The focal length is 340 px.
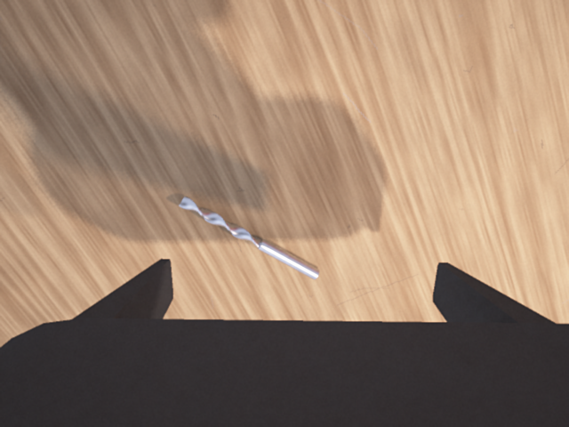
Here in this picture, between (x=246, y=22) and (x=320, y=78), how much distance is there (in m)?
0.042

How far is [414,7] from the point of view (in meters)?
0.157

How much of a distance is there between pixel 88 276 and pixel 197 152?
0.093 meters

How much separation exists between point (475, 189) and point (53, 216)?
0.739ft

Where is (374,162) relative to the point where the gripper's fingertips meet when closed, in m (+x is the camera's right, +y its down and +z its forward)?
(0.039, -0.054, 0.040)

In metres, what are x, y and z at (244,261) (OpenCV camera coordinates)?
(-0.023, 0.027, 0.189)

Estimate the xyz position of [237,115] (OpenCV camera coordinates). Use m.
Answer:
(-0.023, -0.048, 0.166)

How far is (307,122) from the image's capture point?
0.169m

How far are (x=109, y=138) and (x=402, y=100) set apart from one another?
0.146 meters

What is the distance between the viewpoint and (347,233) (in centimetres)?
18.8

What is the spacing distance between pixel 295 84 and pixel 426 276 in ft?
0.431

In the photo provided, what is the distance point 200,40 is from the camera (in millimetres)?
156

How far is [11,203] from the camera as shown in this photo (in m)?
0.172

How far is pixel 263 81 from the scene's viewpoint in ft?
0.532

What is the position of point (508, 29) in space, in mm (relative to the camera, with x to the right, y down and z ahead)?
(108, -88, 162)

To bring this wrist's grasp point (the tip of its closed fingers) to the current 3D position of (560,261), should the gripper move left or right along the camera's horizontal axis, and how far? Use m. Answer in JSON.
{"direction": "right", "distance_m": 0.157}

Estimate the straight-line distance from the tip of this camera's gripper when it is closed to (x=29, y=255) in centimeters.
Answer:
15.1

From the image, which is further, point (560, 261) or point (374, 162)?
point (560, 261)

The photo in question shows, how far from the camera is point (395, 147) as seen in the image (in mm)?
175

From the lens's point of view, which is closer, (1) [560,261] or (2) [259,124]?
(2) [259,124]

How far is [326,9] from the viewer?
155 mm

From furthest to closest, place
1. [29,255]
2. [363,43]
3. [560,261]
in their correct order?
[560,261] → [29,255] → [363,43]

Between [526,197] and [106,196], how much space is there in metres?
0.227

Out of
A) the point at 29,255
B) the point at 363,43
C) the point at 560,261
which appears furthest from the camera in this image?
the point at 560,261

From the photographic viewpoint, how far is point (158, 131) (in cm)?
16.6
